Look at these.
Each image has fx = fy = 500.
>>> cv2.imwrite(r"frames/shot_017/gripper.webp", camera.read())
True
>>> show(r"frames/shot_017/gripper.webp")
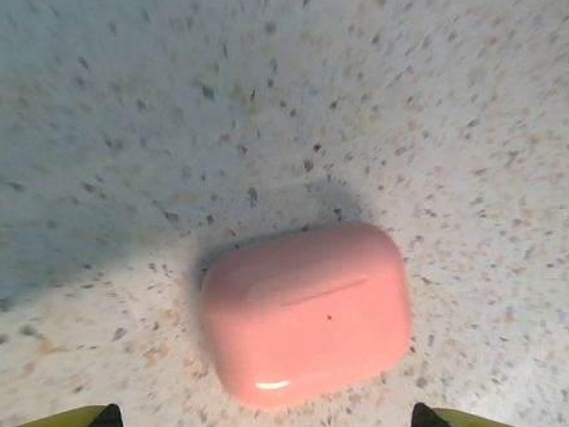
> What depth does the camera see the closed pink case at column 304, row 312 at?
Maybe 12.9 cm.
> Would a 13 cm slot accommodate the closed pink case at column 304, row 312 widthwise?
Yes
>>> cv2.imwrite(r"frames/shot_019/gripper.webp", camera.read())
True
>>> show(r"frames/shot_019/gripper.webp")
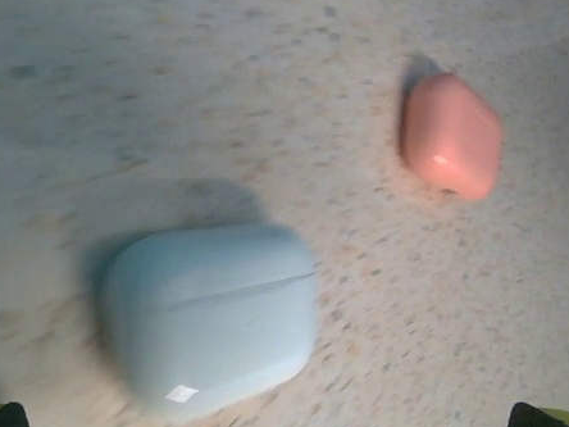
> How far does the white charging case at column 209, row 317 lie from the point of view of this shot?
11.3 cm.
